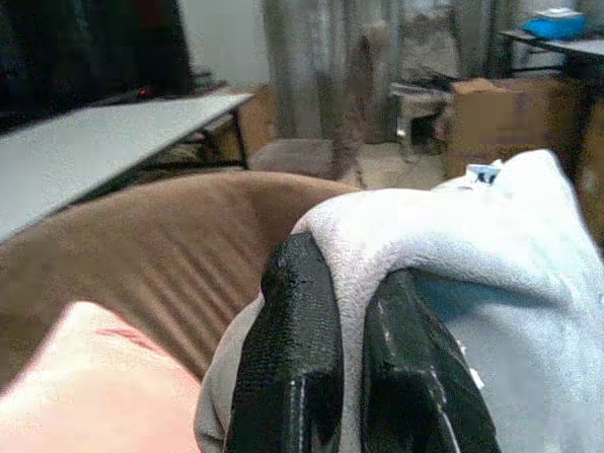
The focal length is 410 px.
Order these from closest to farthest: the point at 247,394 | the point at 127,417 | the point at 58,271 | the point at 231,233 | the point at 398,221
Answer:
the point at 247,394
the point at 398,221
the point at 127,417
the point at 58,271
the point at 231,233

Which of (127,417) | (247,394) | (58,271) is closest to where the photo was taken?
(247,394)

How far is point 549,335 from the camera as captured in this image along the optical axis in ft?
0.330

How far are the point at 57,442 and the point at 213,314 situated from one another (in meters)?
0.332

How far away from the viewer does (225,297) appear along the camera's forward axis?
0.648 metres

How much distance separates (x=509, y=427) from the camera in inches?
3.65

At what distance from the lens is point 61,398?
33.1 centimetres

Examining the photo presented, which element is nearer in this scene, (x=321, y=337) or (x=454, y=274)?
(x=321, y=337)

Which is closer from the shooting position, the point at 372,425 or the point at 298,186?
the point at 372,425

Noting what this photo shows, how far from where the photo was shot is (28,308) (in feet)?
1.548

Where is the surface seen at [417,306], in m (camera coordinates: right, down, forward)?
(0.019, 0.013, 0.069)

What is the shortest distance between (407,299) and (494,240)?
39 millimetres

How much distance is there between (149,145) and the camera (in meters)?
0.978

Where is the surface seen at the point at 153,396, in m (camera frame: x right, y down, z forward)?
(-0.130, 0.149, 0.363)

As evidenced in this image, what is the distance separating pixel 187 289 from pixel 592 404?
563 mm

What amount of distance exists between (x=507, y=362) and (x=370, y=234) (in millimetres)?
47

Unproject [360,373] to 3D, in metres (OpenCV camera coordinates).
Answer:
(0.010, 0.024, 0.068)

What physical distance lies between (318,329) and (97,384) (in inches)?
14.09

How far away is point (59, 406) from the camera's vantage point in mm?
325

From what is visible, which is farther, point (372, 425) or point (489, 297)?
point (489, 297)

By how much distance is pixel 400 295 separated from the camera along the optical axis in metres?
0.070

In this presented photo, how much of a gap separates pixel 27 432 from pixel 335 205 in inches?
13.01

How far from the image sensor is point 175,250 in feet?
2.025
